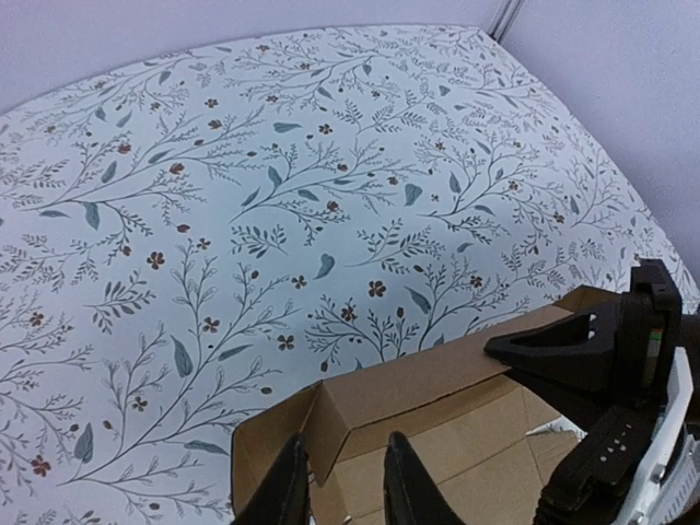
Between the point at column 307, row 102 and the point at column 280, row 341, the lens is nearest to the point at column 280, row 341.
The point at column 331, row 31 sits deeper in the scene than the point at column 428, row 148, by 10 cm.
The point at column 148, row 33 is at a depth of 39 cm.
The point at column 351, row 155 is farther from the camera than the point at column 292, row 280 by 8 cm.
